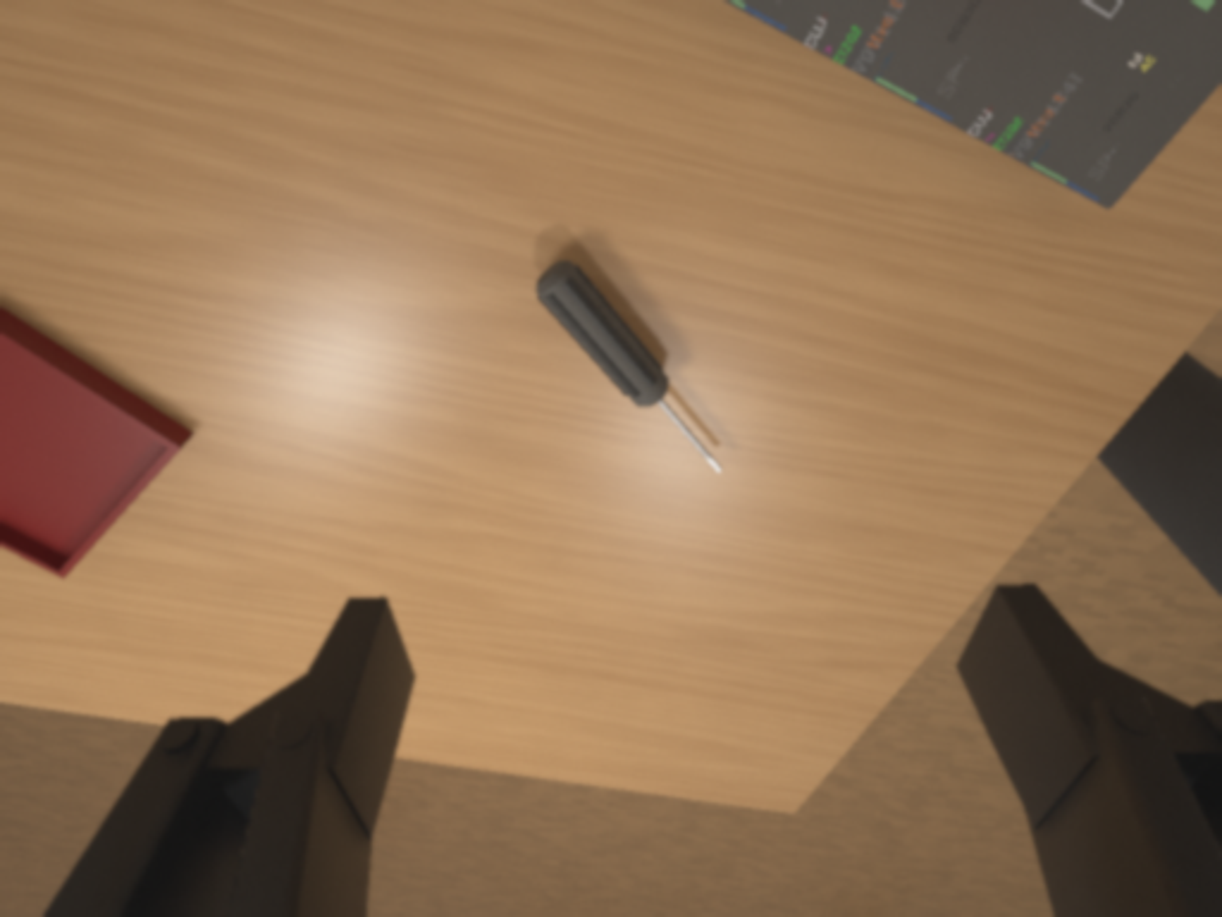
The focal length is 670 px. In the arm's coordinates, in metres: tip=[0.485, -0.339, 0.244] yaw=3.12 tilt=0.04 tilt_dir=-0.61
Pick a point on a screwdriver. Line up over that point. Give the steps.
Screwdriver: pixel (609, 340)
Spot straight below the gripper: (656, 226)
Offset right in the image ≈ -0.020 m
Offset up in the image ≈ -0.041 m
Image right, in the arm's axes = (cos(yaw), sin(yaw)) = (cos(3.12), sin(3.12)) = (-1.000, 0.022)
Image up, in the arm's axes = (-sin(yaw), cos(yaw)) = (-0.022, -1.000)
Move = offset right * image right + offset up * image up = -0.020 * (-1.000, 0.022) + (-0.041) * (-0.022, -1.000) = (0.021, 0.041) m
Target = tip + move = (0.485, -0.339) + (0.021, 0.041) = (0.506, -0.298) m
Length of the move = sqrt(0.021^2 + 0.041^2) = 0.046 m
Lined up already (within 0.02 m)? 0.046 >= 0.02, so no
